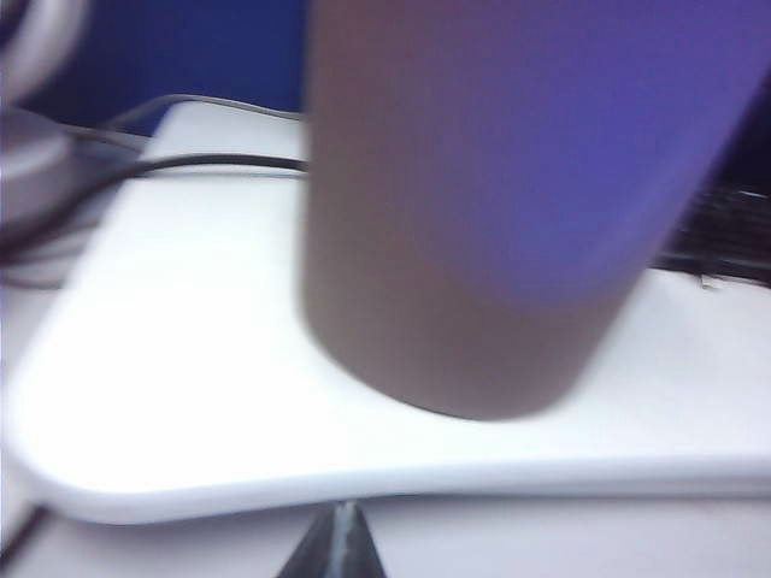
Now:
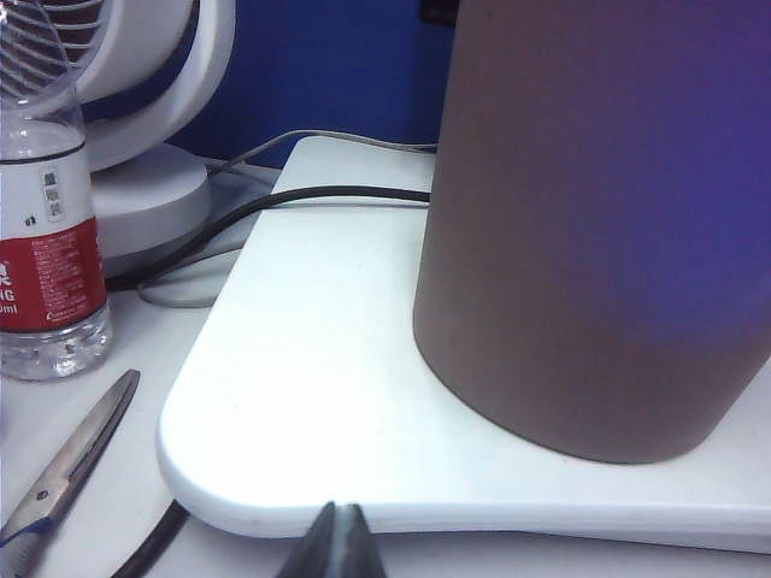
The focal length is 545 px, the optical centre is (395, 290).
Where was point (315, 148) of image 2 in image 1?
[189, 114]
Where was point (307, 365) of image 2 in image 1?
[183, 343]
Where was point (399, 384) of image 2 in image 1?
[283, 358]
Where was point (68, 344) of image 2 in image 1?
out of view
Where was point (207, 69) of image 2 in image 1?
[59, 22]
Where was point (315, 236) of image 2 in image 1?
[191, 207]
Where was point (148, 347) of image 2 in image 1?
[1, 333]
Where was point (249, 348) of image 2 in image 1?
[117, 329]
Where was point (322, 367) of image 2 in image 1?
[199, 345]
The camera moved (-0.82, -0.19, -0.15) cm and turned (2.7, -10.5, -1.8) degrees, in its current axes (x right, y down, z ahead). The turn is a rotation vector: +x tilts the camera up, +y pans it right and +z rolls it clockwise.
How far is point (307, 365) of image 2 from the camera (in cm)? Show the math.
Match in image 1: (183, 343)
Lens distortion: small
Corrected for the turn = (183, 343) rotated by (-2.7, 10.5, 1.8) degrees = (289, 361)
Disparity in x = 289 − 307 = -18 px
Pixels from centre = 289 − 395 = -106 px
Depth = (focal length × move right − pixels from centre × move ahead) ÷ disparity = (545 × (-0.82) − (-106) × (-0.15)) ÷ (-18) = (-446.9 − 15.9) ÷ (-18) = -462.8 ÷ (-18) = 25.7 cm
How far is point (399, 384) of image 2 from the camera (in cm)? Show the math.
Match in image 1: (283, 358)
Lens distortion: small
Corrected for the turn = (283, 358) rotated by (-2.7, 10.5, 1.8) degrees = (382, 381)
Disparity in x = 382 − 399 = -17 px
Pixels from centre = 382 − 395 = -13 px
Depth = (focal length × move right − pixels from centre × move ahead) ÷ disparity = (545 × (-0.82) − (-13) × (-0.15)) ÷ (-17) = (-446.9 − 1.95) ÷ (-17) = -448.85 ÷ (-17) = 26.4 cm
